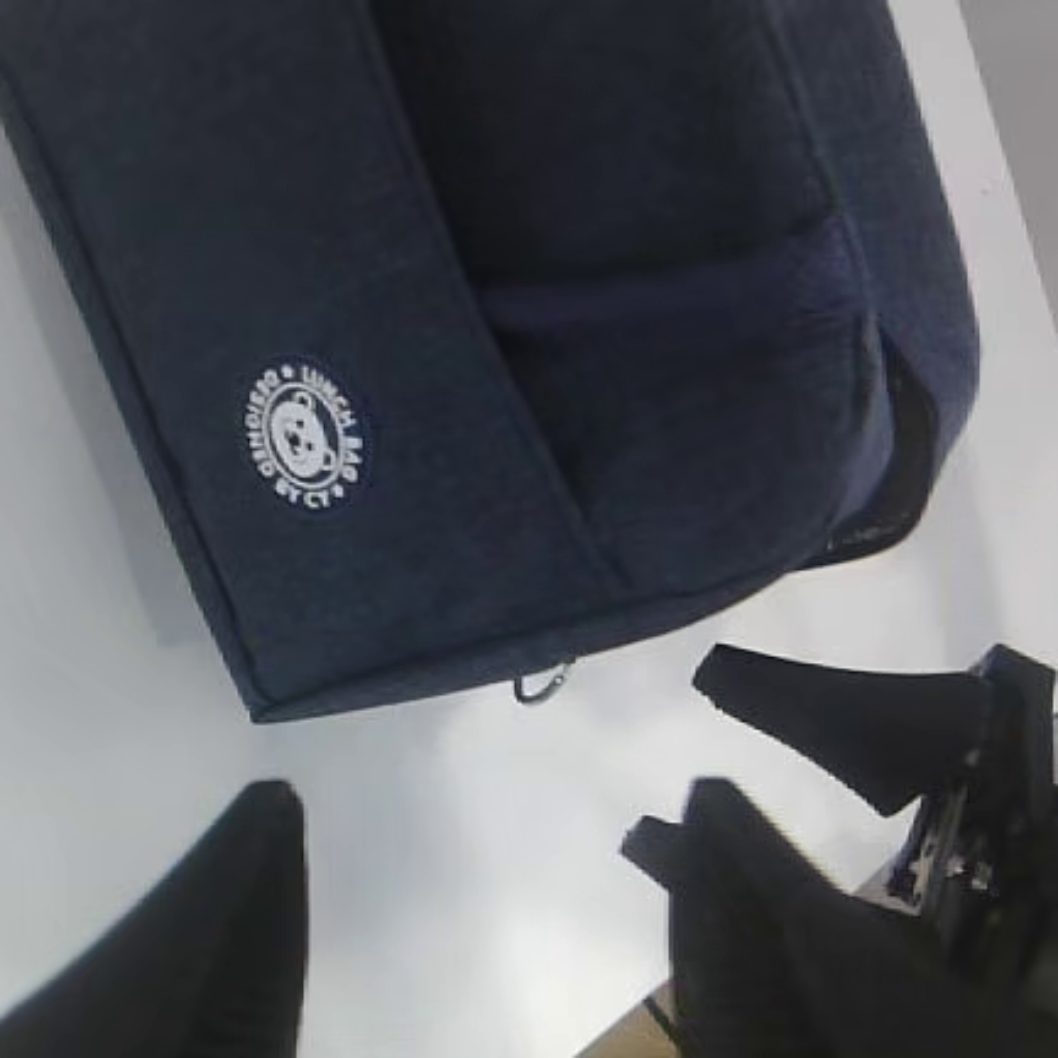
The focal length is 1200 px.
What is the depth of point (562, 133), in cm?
21.7
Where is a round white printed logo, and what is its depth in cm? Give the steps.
Position in the image: (304, 439)
Endpoints: (269, 369), (335, 500)
Apparent size = sqrt((335 - 269)^2 + (500 - 369)^2) = 147 px
Physical size ≈ 3.3 cm
Distance = focal length * physical size / apparent size = 1200 * 3.3 / 147 = 26.9 cm
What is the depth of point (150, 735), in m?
0.339
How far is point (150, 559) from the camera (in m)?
0.347
